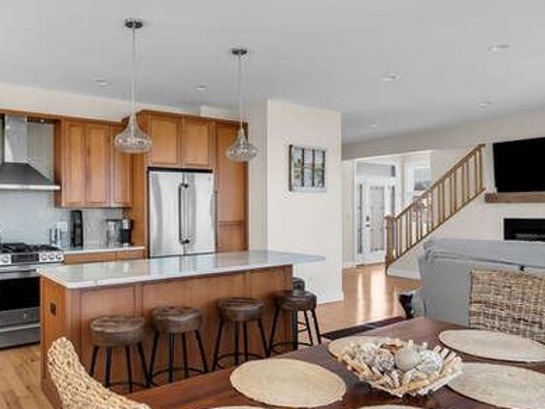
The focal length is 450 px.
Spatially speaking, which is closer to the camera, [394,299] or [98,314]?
[98,314]

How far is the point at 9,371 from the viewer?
332 cm

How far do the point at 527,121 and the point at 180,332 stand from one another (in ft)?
21.5

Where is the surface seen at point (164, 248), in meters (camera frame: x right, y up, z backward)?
(-1.20, -0.49, -4.85)

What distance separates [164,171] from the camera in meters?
4.93

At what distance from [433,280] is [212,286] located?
183 cm

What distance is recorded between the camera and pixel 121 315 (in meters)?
2.72

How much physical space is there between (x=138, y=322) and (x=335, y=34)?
2.60m

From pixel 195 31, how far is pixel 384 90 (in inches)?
107

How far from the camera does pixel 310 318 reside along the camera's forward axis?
5352 mm

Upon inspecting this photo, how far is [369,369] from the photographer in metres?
1.43

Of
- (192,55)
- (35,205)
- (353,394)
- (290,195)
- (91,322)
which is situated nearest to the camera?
(353,394)

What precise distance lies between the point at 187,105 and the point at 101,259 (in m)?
2.32

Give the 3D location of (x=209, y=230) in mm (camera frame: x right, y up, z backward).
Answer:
(-754, -306, -5228)

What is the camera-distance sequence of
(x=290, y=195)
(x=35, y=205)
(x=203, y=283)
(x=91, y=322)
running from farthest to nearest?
1. (x=290, y=195)
2. (x=35, y=205)
3. (x=203, y=283)
4. (x=91, y=322)

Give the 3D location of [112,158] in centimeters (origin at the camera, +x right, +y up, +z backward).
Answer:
(-182, 52, -491)

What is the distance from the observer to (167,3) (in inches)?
114

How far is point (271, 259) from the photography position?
11.9 ft

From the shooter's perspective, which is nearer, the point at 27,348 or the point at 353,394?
the point at 353,394

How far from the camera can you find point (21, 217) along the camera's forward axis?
179 inches

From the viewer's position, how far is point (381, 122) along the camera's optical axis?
7.39m

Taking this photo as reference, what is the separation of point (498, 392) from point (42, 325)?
2777 mm

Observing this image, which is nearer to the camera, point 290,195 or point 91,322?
point 91,322
